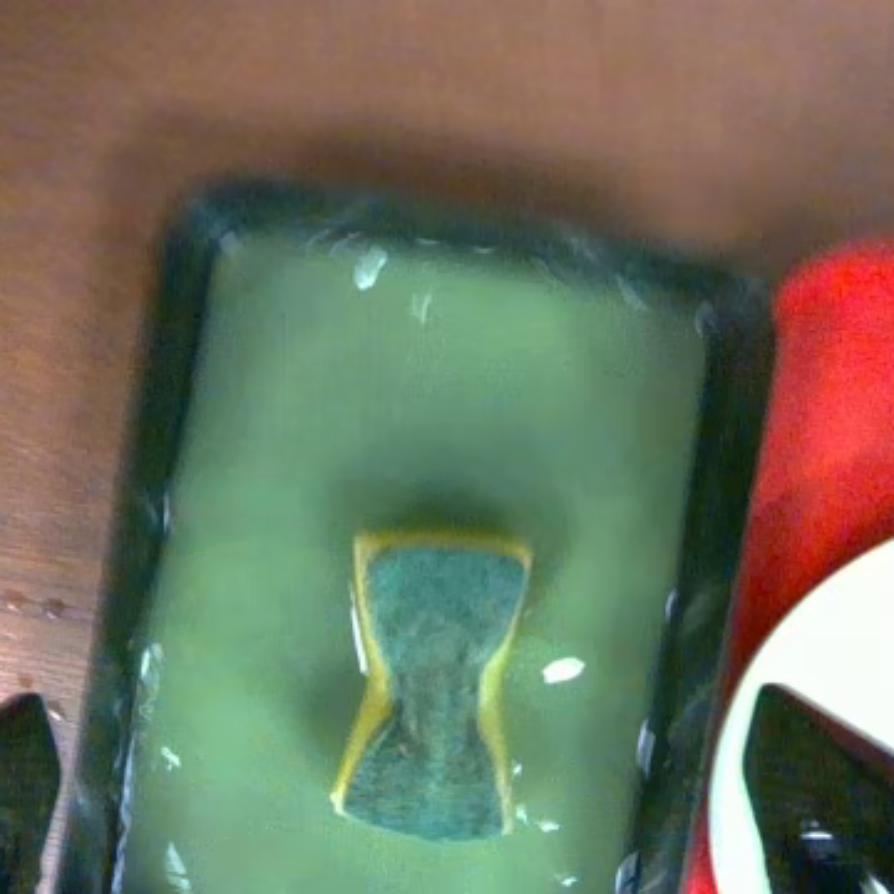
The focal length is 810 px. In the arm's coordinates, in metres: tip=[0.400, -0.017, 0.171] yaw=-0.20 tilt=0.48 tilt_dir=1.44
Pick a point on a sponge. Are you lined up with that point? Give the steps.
Sponge: at (440, 582)
Going straight down, the gripper lands at: (426, 569)
Gap right in the image ≈ 0.004 m
Gap up in the image ≈ -0.004 m
Image right, in the arm's axes = (cos(yaw), sin(yaw)) = (cos(-0.20), sin(-0.20)) = (0.980, -0.199)
Image up, in the arm's axes = (-sin(yaw), cos(yaw)) = (0.199, 0.980)
Move = gap right * image right + gap up * image up = 0.004 * (0.980, -0.199) + (-0.004) * (0.199, 0.980) = (0.003, -0.005) m
Target = tip + move = (0.400, -0.017) + (0.003, -0.005) = (0.403, -0.022) m
Length of the move = sqrt(0.003^2 + (-0.005)^2) = 0.006 m
Lined up (within 0.02 m)? 0.006 < 0.02, so yes
